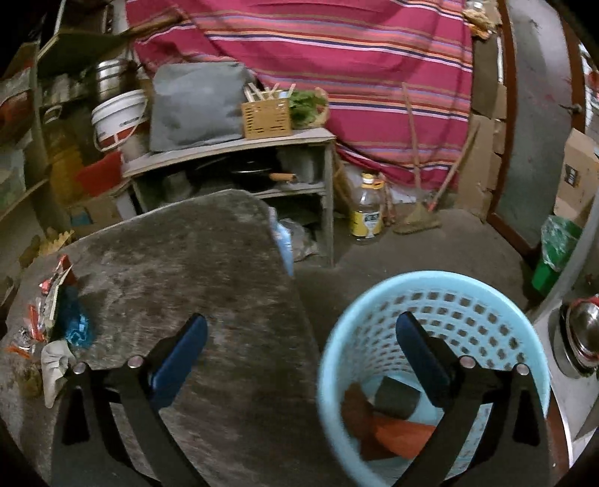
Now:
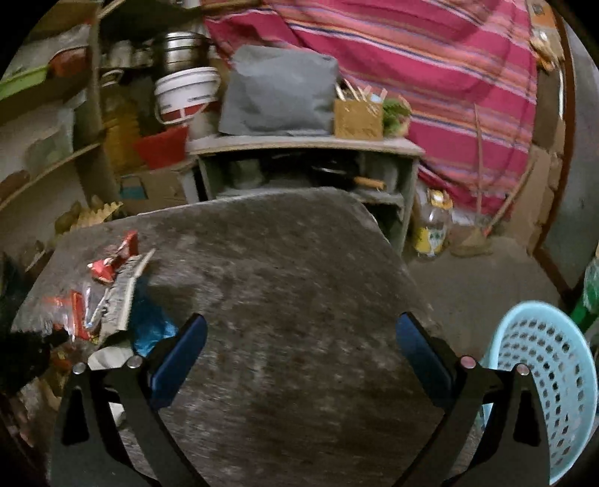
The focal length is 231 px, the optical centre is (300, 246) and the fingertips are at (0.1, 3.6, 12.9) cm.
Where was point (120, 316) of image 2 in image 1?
[50, 311]
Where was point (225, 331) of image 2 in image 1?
[119, 319]
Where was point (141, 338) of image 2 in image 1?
[67, 328]
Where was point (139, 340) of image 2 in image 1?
[67, 330]
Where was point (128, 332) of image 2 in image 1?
[58, 324]
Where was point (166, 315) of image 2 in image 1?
[83, 312]
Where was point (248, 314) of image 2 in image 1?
[133, 305]
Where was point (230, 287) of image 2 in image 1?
[127, 287]
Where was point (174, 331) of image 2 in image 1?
[85, 321]
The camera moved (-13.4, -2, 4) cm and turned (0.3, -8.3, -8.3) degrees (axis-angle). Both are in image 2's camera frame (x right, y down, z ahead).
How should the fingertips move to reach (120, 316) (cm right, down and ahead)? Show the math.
Same point in image 1: (50, 311)
Lens distortion: large, but it has little effect on this depth
With the camera's turn undone = (50, 311) rotated by (-0.3, 8.3, 8.3) degrees = (107, 274)
Shift in y = 274 - 316 = -42 px
Pixels from centre = 274 - 246 = 28 px
Depth = (focal length · move down - pixels from centre · move ahead) / shift = (231 · (-2) - 28 · 4) / (-42) = (-462 - 112) / (-42) = -574 / (-42) = 13.7 cm
Right of the camera ≈ -14.5 cm
Down from the camera ≈ 5.6 cm
Offset = (right, down, depth) - fingertips = (-14.5, 5.6, 13.7) - (0.1, 3.6, 12.9) = (-14.6, 2.0, 0.8) cm
Is that point where the fingertips would close? no
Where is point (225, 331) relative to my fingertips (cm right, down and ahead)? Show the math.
Same point in image 1: (119, 319)
Lens distortion: too large to triangulate
Estimated depth ≈ 20.4 cm
Right of the camera ≈ -7.2 cm
Down from the camera ≈ 8.2 cm
Offset = (right, down, depth) - fingertips = (-7.2, 8.2, 20.4) - (0.1, 3.6, 12.9) = (-7.3, 4.6, 7.5) cm
Is that point where the fingertips would close? no
